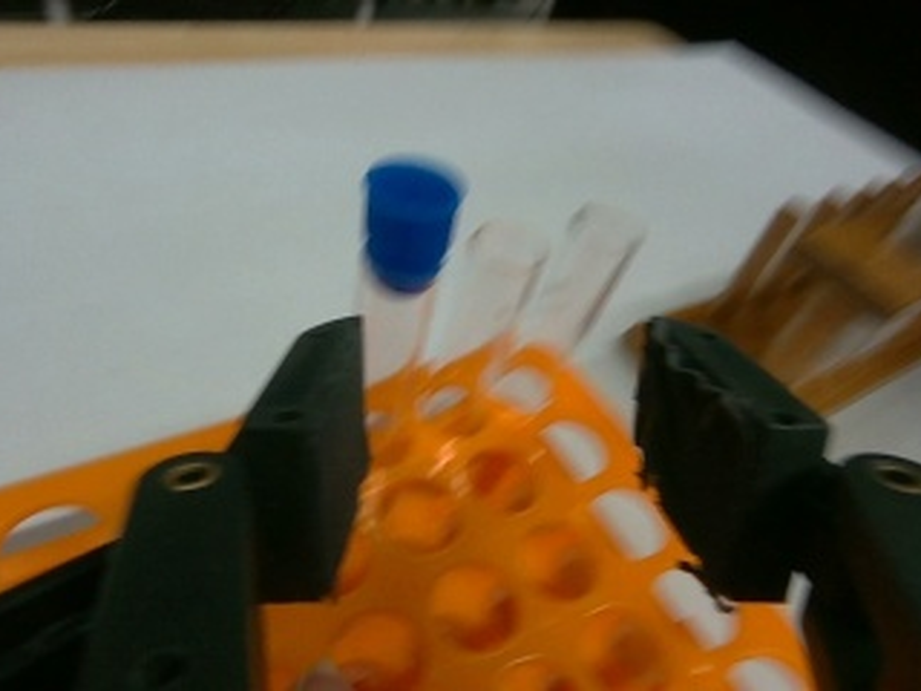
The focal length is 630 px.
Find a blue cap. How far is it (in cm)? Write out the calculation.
Location: (413, 194)
Edge pixels: (414, 159), (414, 292)
Size in the image = 292 − 159 = 133 px
Actual size ≈ 2.2 cm
Distance from the camera = focal length × actual size ÷ size in the image = 630 × 2.2 ÷ 133 = 10.4 cm
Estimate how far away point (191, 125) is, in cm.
30.8
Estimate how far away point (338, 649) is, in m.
0.115
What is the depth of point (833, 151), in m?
0.488
